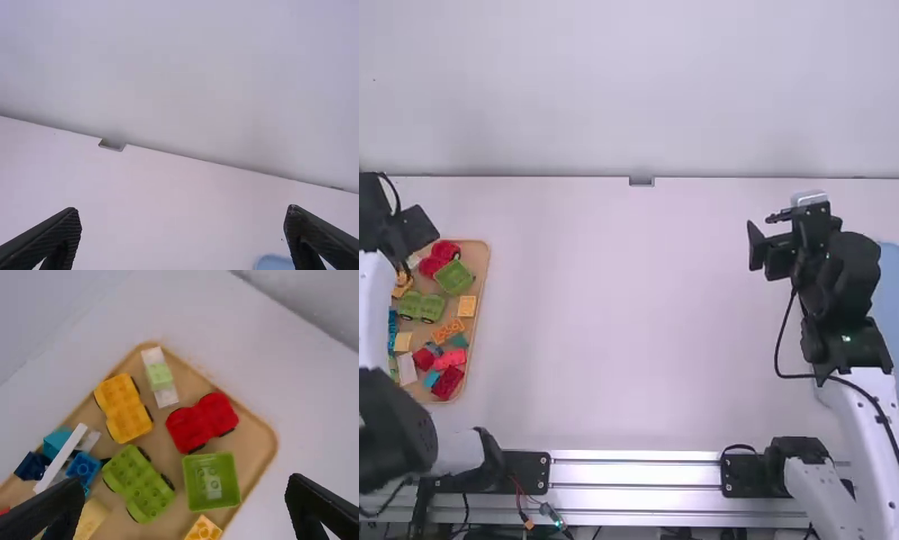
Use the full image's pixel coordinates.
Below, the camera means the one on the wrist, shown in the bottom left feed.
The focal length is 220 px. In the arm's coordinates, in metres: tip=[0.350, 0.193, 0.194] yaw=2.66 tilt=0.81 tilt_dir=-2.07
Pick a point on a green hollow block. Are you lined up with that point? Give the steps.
Green hollow block: pixel (211, 481)
Going straight down, the gripper lands at: (182, 486)
Offset right in the picture ≈ 0.036 m
Offset up in the picture ≈ 0.006 m
Picture right, in the arm's axes = (cos(yaw), sin(yaw)) = (cos(2.66), sin(2.66)) = (-0.886, 0.463)
Picture up, in the arm's axes = (-sin(yaw), cos(yaw)) = (-0.463, -0.886)
Move = offset right × picture right + offset up × picture up = 0.036 × (-0.886, 0.463) + 0.006 × (-0.463, -0.886) = (-0.035, 0.011) m
Target = tip + move = (0.350, 0.193) + (-0.035, 0.011) = (0.315, 0.204) m
Distance to move = √((-0.035)² + 0.011²) = 0.037 m
Lined up (within 0.02 m)? 0.037 ≥ 0.02, so no
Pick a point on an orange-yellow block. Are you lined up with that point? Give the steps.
Orange-yellow block: pixel (203, 530)
Going straight down, the gripper lands at: (182, 486)
Offset right in the picture ≈ 0.025 m
Offset up in the picture ≈ -0.051 m
Picture right, in the arm's axes = (cos(yaw), sin(yaw)) = (cos(2.66), sin(2.66)) = (-0.886, 0.463)
Picture up, in the arm's axes = (-sin(yaw), cos(yaw)) = (-0.463, -0.886)
Move = offset right × picture right + offset up × picture up = 0.025 × (-0.886, 0.463) + (-0.051) × (-0.463, -0.886) = (0.001, 0.057) m
Target = tip + move = (0.350, 0.193) + (0.001, 0.057) = (0.351, 0.250) m
Distance to move = √(0.001² + 0.057²) = 0.057 m
Lined up (within 0.02 m)? 0.057 ≥ 0.02, so no
